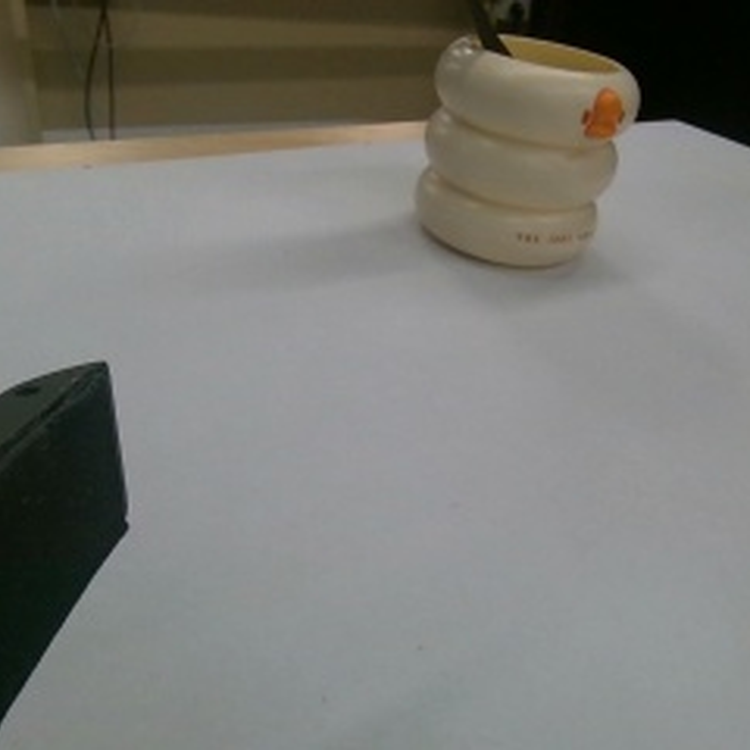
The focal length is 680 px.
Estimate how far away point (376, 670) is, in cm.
16.9
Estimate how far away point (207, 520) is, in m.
0.200
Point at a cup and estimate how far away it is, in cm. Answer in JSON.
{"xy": [532, 114], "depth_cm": 31.1}
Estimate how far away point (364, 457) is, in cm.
23.2
